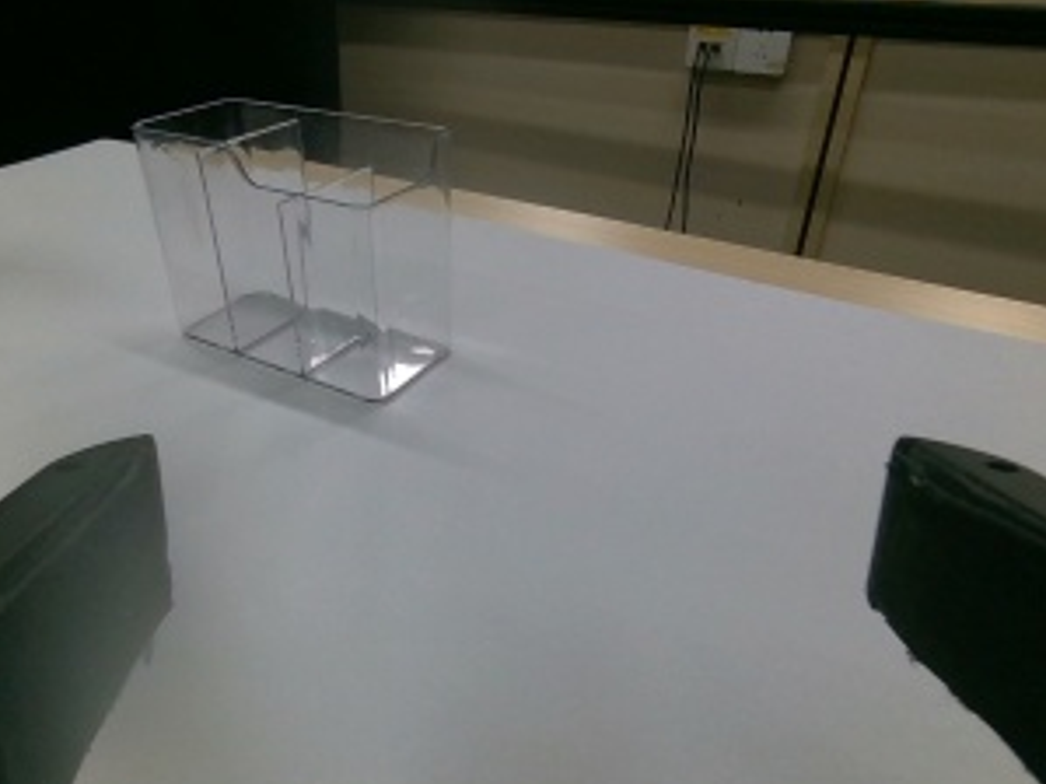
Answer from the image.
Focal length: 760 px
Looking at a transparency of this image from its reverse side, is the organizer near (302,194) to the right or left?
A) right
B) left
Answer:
A)
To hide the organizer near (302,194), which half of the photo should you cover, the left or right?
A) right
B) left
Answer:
B)
